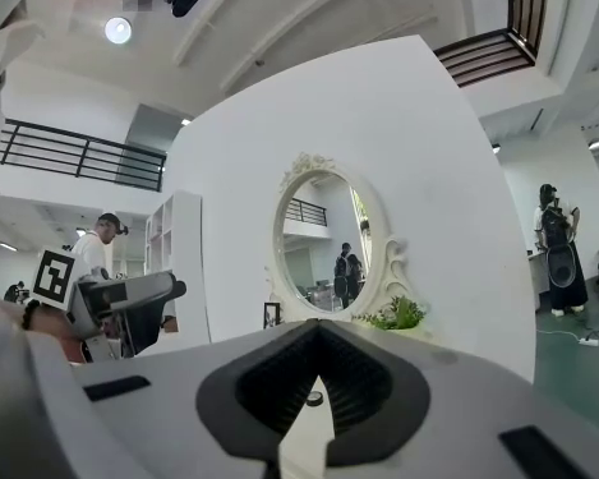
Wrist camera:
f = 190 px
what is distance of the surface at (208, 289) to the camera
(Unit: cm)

Approximately 147cm

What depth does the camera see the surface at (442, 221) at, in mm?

Approximately 496mm

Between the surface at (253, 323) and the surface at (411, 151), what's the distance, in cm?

Approximately 115cm

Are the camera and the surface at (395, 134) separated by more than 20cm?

Yes

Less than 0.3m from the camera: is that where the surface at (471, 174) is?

No

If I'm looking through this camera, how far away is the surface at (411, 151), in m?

Approximately 0.56m

